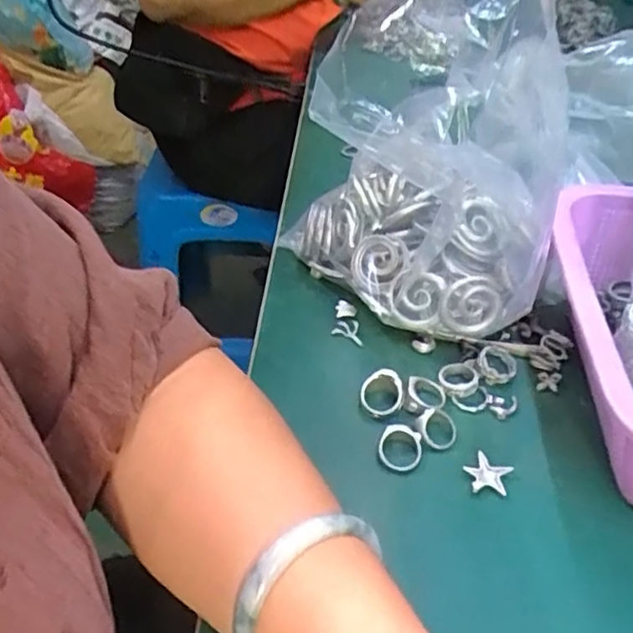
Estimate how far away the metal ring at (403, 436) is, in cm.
35.0
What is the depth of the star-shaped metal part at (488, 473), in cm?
33.9
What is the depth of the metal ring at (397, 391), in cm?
37.5
